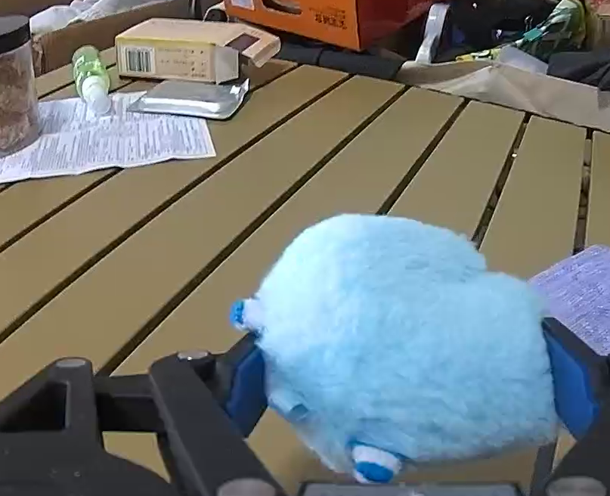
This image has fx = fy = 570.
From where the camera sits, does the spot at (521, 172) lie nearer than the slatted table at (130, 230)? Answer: no
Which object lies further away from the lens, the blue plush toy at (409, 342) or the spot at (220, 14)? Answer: It's the spot at (220, 14).
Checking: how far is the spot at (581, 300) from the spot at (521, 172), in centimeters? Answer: My estimate is 17.5 cm.
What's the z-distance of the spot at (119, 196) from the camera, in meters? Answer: It's about 0.354 m away.
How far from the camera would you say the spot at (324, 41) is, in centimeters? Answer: Roughly 60.0 cm.
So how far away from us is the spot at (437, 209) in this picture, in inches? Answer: 13.7 in, roughly.
